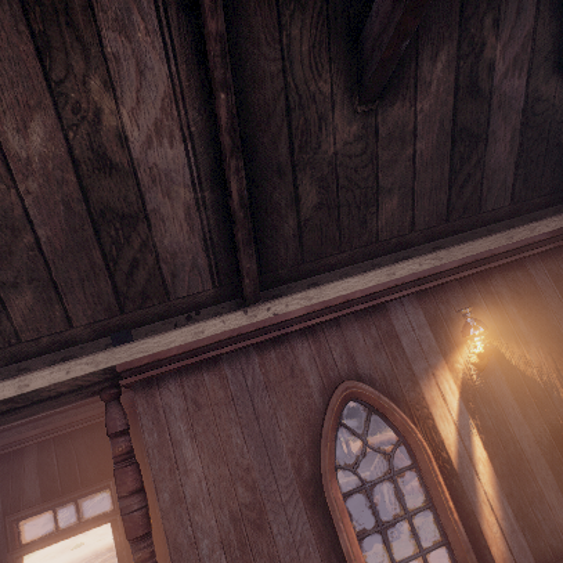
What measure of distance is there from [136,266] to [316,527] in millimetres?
3042

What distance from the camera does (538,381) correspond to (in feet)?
17.2

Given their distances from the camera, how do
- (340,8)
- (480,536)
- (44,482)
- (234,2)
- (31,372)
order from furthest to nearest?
1. (44,482)
2. (480,536)
3. (31,372)
4. (340,8)
5. (234,2)

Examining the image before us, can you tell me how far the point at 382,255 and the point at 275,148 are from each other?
1.98 meters

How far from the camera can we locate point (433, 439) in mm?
4852

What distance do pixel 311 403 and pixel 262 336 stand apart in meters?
0.85

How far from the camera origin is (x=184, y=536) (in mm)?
4207

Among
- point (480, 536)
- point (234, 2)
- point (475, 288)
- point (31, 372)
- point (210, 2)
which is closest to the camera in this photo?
point (210, 2)

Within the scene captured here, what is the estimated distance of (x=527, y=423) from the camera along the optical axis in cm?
508

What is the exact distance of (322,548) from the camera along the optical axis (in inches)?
172

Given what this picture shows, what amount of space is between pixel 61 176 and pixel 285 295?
8.61 feet

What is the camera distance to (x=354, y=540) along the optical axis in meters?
4.40

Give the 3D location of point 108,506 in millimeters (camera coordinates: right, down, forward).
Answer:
(-11496, 14744, 30280)

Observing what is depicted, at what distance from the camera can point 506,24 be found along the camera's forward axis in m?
4.60

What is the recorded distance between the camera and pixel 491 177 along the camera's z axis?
5507 mm

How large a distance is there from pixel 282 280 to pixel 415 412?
2.00 m

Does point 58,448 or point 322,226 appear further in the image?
point 58,448

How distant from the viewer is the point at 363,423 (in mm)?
30178

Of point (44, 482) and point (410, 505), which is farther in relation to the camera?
point (410, 505)

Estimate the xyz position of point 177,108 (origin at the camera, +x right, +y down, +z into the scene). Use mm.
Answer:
(-938, -1564, 3827)

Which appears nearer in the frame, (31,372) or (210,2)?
(210,2)

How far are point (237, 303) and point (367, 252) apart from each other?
168 cm

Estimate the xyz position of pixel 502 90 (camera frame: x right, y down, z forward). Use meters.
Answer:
(2.52, -2.19, 4.97)
